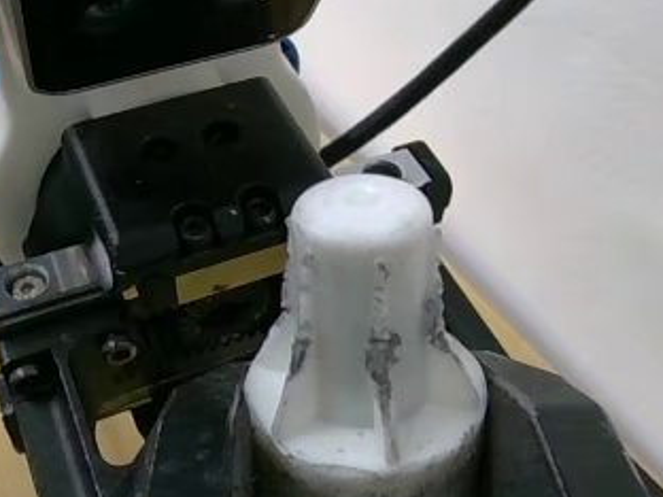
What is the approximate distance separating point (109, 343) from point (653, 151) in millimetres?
240

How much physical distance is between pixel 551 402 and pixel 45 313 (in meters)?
0.078

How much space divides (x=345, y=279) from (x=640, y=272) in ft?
0.932

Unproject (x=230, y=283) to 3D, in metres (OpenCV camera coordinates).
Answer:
(-0.016, 0.006, 0.131)

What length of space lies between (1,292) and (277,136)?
0.163 ft

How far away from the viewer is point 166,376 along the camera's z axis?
13.5 cm

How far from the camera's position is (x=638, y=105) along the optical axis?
1.010ft

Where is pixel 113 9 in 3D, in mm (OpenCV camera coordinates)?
(-27, -30, 104)

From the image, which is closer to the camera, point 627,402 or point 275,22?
point 275,22

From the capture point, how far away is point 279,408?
8.4cm

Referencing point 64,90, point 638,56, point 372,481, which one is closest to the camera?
point 372,481

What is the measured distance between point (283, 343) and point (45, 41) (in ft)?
0.165

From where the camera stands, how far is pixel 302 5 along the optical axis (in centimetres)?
12.2

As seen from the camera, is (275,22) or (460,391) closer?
(460,391)

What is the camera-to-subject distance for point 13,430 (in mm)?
126

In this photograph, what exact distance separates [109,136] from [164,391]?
0.043m

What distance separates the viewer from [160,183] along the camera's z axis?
12.9 centimetres

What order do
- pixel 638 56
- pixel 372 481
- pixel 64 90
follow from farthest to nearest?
pixel 638 56, pixel 64 90, pixel 372 481

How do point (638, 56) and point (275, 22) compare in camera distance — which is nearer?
point (275, 22)

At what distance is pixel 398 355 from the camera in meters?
0.082

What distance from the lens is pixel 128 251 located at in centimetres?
12.3

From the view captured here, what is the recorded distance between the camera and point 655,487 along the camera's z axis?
0.072 metres

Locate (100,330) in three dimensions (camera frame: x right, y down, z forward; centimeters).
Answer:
(-3.6, 1.3, 12.8)
